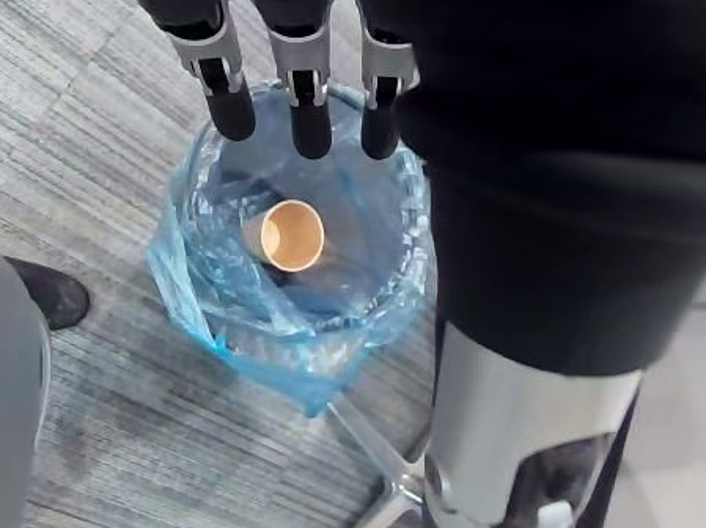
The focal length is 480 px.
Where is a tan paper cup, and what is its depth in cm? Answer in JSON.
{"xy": [283, 236], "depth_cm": 55.9}
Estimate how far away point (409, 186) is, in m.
0.486
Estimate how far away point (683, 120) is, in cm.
5.2
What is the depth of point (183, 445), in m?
0.576
